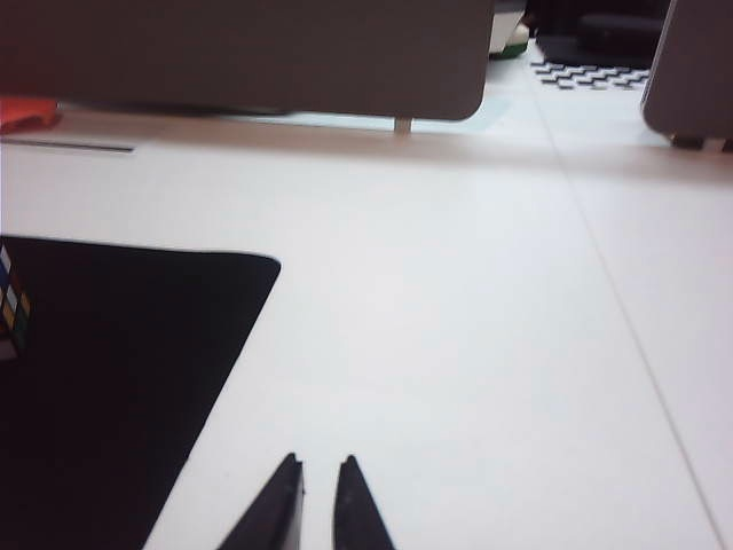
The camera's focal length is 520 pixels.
The Euclidean distance from the gripper fingertips to the cube located at (14,298) is 33 cm.
